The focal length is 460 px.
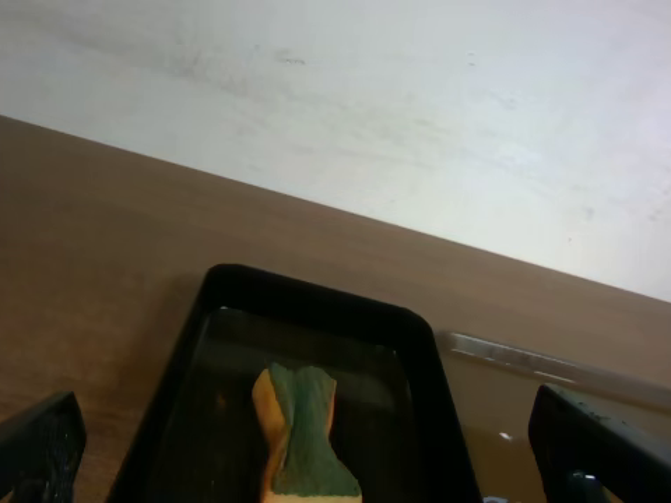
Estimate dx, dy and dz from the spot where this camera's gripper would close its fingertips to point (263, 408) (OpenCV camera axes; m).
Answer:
(-0.040, 0.066, 0.192)

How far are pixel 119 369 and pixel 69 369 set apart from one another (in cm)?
3.0

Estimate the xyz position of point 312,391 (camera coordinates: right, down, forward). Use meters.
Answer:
(-0.015, 0.090, 0.289)

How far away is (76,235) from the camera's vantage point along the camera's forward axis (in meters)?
0.397

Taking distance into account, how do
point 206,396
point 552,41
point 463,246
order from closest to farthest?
1. point 206,396
2. point 552,41
3. point 463,246

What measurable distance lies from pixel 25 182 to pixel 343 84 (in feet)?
1.232

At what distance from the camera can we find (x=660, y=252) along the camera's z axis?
2.252ft

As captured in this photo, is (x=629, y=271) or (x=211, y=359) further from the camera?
(x=629, y=271)

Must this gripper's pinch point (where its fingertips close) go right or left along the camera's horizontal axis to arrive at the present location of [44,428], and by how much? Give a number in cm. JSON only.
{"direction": "left", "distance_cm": 4.6}

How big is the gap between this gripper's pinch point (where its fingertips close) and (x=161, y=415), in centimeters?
20.0

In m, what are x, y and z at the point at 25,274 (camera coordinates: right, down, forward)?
(-0.240, 0.018, 0.336)

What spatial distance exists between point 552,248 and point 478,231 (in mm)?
116

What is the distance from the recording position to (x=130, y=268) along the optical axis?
1.258 feet

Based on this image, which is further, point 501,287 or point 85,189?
point 501,287

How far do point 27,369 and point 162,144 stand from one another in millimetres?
401

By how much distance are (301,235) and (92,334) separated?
274 mm

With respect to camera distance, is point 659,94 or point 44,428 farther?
point 659,94

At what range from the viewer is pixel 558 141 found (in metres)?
0.609

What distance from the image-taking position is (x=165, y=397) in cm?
26.3

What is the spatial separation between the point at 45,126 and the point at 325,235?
1.328 ft

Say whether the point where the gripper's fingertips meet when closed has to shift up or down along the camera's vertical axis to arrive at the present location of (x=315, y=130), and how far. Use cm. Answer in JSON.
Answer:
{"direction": "up", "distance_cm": 19.3}

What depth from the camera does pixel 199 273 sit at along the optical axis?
1.343 ft

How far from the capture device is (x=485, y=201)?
0.649m

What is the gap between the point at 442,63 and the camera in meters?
0.561

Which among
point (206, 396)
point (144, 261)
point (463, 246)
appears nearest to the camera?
point (206, 396)

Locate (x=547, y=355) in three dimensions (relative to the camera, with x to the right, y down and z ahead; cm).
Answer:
(22.0, 10.8, 48.2)

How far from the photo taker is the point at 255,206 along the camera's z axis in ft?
1.858
